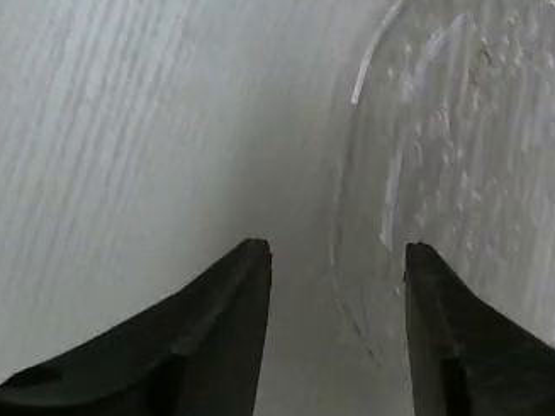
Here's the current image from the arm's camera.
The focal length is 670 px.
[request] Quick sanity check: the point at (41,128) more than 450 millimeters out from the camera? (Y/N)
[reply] N
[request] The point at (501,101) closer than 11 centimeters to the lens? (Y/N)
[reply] N
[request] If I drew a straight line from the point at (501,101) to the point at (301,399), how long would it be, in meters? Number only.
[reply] 0.106
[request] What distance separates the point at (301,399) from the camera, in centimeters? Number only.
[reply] 20.2
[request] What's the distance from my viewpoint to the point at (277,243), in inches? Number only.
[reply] 7.5
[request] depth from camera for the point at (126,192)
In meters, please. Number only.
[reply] 0.188
